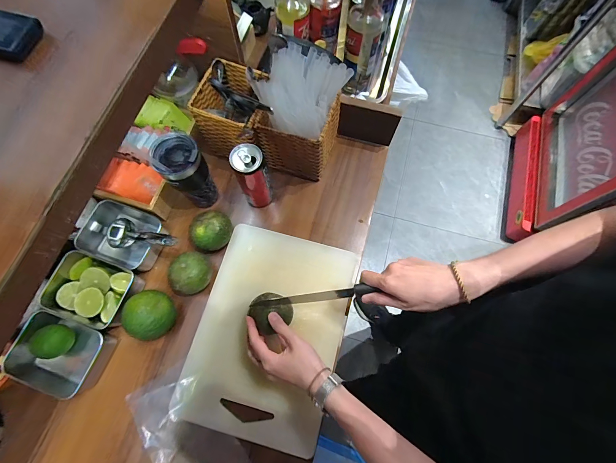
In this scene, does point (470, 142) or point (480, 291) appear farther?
point (470, 142)

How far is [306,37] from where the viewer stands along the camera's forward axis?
723 mm

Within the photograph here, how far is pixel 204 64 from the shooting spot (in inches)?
23.71

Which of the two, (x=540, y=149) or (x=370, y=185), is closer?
(x=370, y=185)

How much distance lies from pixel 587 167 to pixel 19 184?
173.5 cm

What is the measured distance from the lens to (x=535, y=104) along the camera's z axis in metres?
1.501

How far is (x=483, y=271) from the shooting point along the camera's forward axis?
0.365 metres

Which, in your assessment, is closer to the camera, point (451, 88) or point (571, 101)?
point (571, 101)

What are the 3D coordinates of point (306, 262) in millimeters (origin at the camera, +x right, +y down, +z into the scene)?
(-3, 60, 591)

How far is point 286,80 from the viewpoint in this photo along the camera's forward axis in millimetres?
481

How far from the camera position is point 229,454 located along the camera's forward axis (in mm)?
488

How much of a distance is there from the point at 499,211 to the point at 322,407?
4.989ft

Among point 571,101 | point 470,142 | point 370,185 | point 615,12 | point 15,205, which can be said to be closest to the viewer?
point 15,205

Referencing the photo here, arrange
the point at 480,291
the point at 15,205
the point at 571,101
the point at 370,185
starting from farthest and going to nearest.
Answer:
the point at 571,101 > the point at 370,185 > the point at 15,205 > the point at 480,291

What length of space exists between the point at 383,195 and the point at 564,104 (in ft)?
2.991

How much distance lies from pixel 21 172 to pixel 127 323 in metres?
0.296

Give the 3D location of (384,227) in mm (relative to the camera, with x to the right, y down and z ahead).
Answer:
(369, -19, 1465)

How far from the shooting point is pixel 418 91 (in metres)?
1.038

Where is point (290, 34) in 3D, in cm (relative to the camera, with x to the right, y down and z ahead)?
(-4.0, -44.8, 69.1)

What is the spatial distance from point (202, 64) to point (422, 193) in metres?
1.245

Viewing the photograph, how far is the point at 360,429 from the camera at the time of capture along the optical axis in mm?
355

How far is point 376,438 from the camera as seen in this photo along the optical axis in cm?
34.5

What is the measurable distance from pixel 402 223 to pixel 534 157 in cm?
74.1
